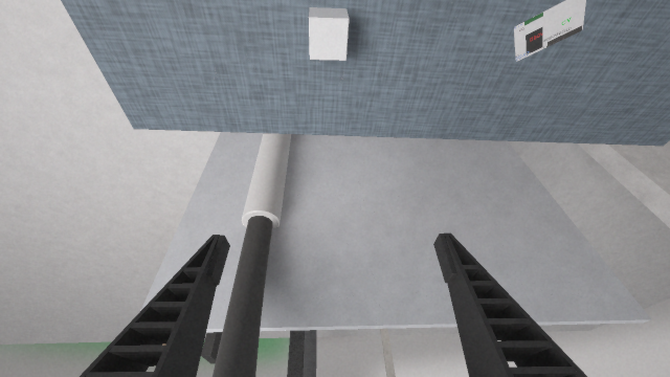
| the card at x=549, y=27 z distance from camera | 371 mm |
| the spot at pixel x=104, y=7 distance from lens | 335 mm |
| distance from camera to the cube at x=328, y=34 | 324 mm |
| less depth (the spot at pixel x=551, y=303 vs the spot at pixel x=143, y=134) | The spot at pixel x=551, y=303 |
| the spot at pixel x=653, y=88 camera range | 445 mm |
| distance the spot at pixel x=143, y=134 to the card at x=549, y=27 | 1614 mm |
